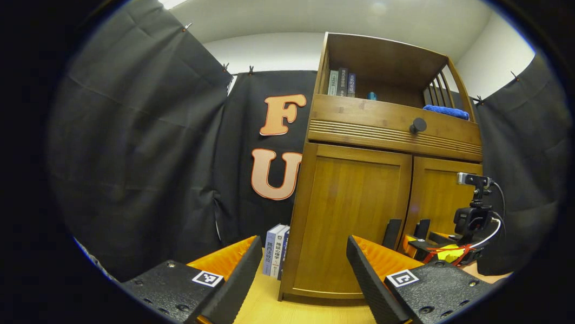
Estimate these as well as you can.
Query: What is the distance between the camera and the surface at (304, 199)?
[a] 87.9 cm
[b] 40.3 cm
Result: [b]
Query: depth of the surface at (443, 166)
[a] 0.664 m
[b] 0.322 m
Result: [b]
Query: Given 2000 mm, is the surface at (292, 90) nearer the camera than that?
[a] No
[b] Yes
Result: [b]
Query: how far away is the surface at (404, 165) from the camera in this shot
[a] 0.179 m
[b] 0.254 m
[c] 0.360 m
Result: [c]
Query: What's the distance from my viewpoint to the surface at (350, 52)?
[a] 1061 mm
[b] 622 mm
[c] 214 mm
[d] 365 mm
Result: [b]
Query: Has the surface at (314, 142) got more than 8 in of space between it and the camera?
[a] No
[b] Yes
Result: [b]
